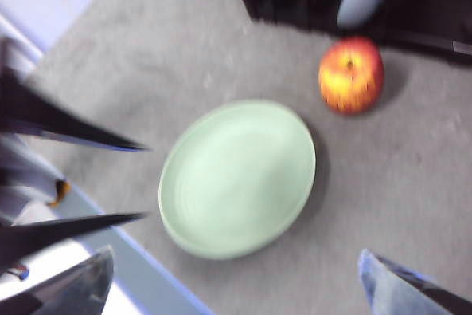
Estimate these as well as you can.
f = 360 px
Would telling the robot to swing its gripper leftward in the camera frame send it toward it or away from it, with respect to the apple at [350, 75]?
away from it
To centre the apple in a zoomed-in view, which direction should the image itself be dragged, left or right?
left
